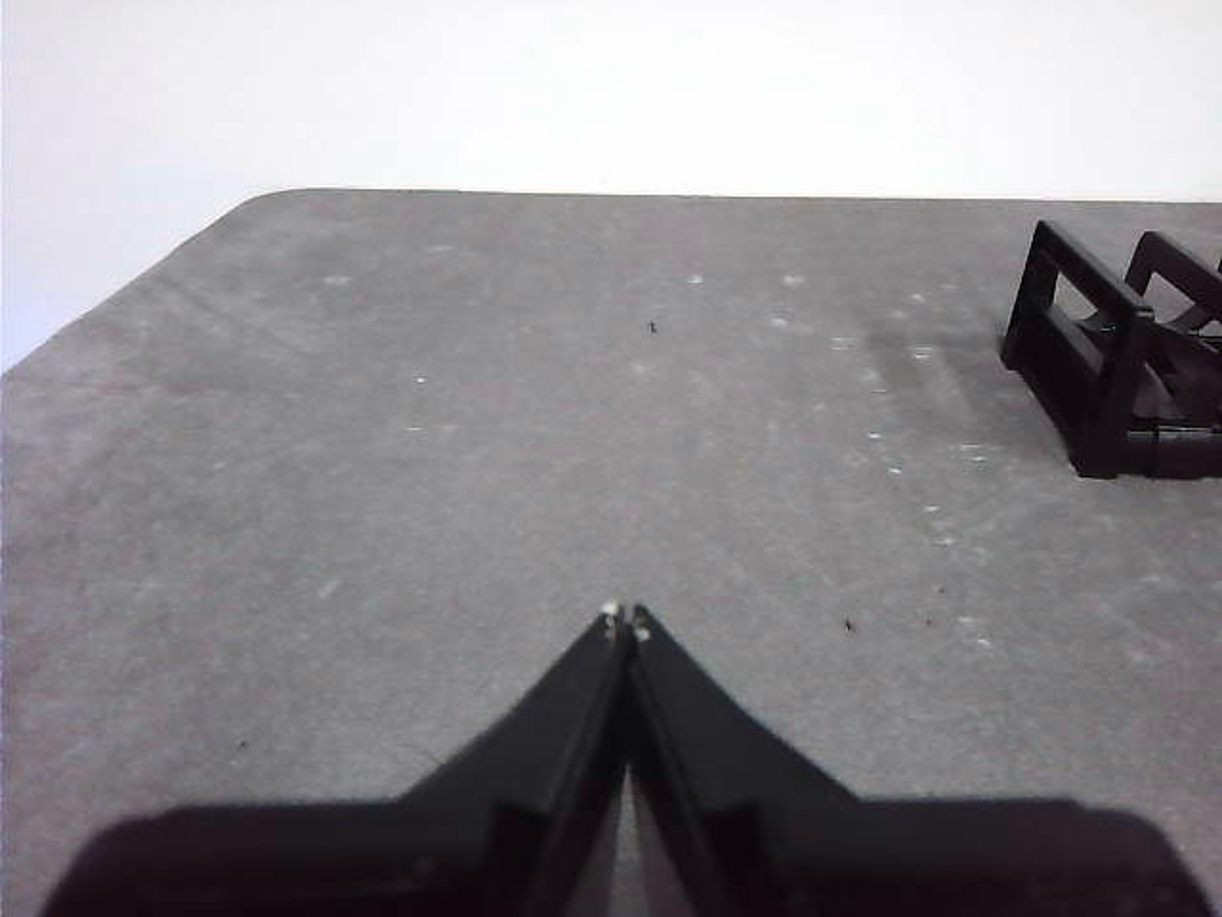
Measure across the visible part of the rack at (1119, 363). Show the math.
Physical span ≈ 9.3 cm
Opposite edges: (1111, 268), (1111, 478)
Span in pixels = 478 - 268 = 210 px
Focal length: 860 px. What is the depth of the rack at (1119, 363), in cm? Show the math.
Distance from the camera = focal length * physical span / span in pixels = 860 * 9.3 / 210 = 38.1 cm
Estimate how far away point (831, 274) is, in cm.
59.3
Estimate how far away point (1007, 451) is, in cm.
40.6
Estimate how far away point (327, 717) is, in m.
0.271
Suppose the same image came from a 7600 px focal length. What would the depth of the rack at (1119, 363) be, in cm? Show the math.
Distance from the camera = focal length * physical span / span in pixels = 7600 * 9.3 / 210 = 336.6 cm
